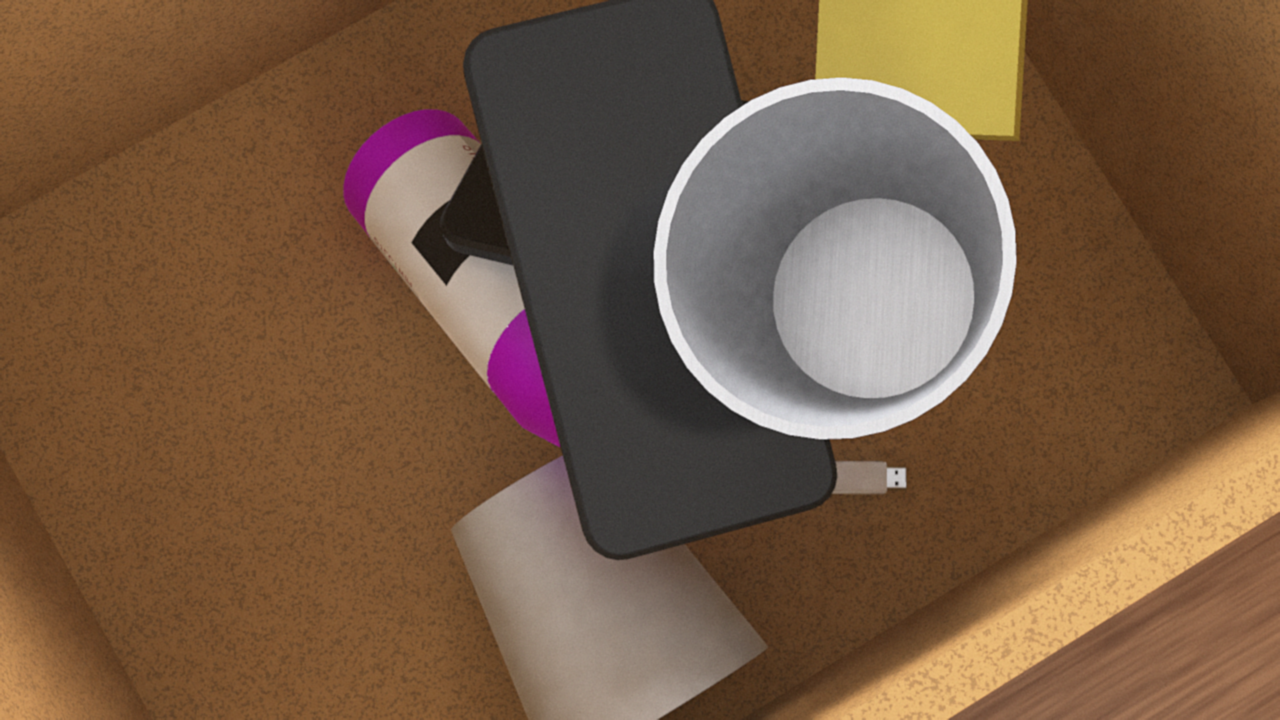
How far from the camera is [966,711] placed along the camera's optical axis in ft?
2.286

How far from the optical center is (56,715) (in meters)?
0.551

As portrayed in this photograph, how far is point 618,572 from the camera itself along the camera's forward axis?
24.60 inches

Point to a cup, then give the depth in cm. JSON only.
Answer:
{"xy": [595, 610], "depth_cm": 62.1}

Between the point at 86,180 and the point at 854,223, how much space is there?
11.16 inches

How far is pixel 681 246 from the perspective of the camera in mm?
520

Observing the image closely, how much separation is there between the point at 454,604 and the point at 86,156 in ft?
0.640

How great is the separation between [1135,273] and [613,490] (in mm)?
234

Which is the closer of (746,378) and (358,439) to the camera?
(746,378)

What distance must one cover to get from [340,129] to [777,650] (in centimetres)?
23.3

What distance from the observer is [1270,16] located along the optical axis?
560 millimetres

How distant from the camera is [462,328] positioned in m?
0.639

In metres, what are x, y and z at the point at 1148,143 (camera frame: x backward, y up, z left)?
(-0.678, 0.071, -0.166)

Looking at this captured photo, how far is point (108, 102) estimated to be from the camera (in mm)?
665

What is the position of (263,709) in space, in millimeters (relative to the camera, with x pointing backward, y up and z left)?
(-683, -115, 124)

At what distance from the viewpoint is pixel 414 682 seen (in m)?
0.687

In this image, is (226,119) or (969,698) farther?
(226,119)

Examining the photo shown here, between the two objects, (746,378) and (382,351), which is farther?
(382,351)
